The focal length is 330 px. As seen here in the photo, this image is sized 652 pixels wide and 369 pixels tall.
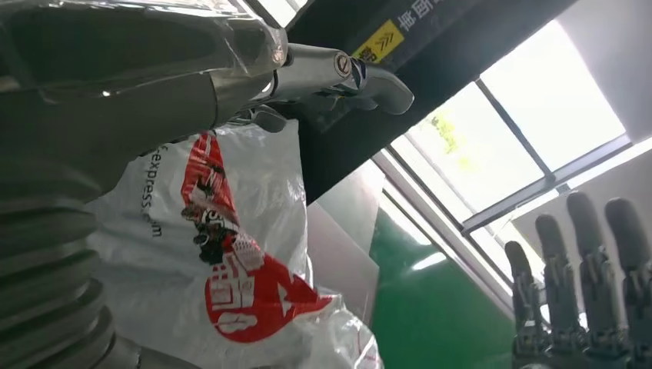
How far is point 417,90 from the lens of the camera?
28.7cm

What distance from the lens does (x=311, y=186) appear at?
1.134 ft
